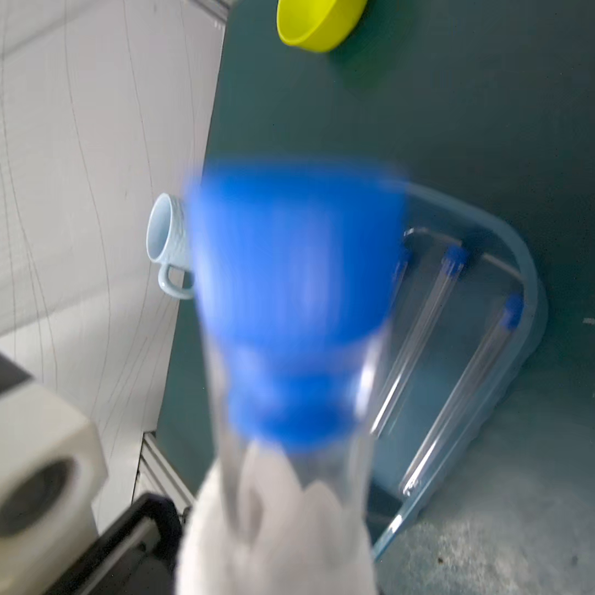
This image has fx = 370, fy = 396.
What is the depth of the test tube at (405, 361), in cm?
27.9
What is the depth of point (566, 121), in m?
0.24
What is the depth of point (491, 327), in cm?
25.3
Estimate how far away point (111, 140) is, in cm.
57.0
